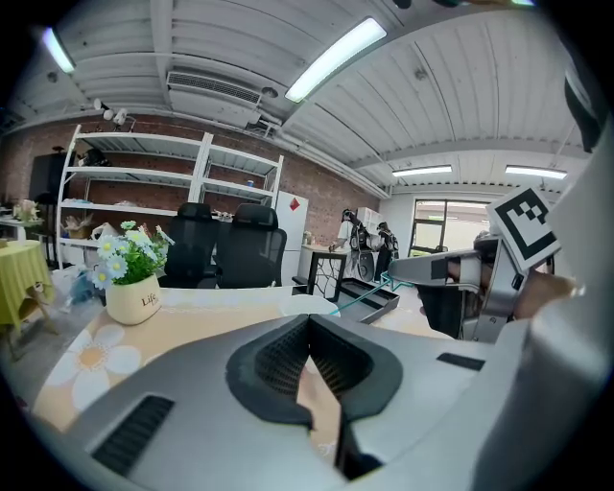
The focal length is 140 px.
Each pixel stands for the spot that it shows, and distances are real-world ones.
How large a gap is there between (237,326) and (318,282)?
0.751 feet

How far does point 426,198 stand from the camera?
329.0cm

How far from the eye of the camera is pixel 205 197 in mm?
1789

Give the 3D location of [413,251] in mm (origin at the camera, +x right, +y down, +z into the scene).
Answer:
(3091, 184, 3625)

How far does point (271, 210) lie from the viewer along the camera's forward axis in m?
1.054

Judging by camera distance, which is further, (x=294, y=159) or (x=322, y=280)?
(x=294, y=159)

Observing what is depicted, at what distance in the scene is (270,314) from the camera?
325 mm

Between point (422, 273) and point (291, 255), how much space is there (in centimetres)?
202.6

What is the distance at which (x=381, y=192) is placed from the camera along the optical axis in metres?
3.648

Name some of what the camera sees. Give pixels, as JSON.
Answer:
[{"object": "stick", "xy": [369, 294]}]

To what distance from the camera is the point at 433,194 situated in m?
3.129

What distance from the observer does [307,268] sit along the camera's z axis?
8.214 ft

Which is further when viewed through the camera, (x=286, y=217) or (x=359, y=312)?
(x=286, y=217)

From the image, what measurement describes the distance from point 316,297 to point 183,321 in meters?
0.271

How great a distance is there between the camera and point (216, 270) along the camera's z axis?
88.2 cm

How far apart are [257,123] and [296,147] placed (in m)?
0.767

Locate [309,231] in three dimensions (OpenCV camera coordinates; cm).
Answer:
(5.2, -28.6, 296.7)

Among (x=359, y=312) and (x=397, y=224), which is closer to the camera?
(x=359, y=312)
